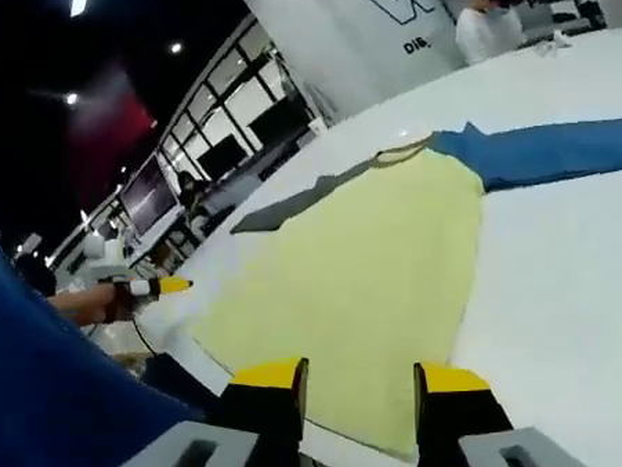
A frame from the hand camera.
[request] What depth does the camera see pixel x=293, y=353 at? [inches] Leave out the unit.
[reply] 8.6
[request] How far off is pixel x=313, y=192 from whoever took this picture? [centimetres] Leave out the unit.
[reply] 44.8
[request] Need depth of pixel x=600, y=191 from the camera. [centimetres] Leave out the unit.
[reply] 10.5
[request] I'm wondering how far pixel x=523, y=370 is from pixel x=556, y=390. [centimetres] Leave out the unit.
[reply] 2.0
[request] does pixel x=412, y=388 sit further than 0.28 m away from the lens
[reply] no
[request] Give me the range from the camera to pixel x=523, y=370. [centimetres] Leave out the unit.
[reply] 9.2
